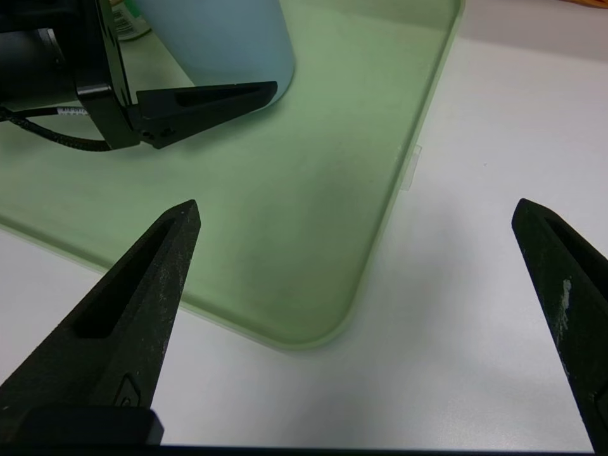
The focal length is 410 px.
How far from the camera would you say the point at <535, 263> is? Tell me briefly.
4.1in, roughly.
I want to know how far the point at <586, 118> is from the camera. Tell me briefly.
9.2in, roughly.
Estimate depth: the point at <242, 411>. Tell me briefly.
Maybe 8.8in.
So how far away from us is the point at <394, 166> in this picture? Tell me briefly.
I'd estimate 9.7in.
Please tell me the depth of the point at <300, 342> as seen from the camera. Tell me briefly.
The camera is 8.9in from the point at <300, 342>.
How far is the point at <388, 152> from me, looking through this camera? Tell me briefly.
I'd say 9.9in.
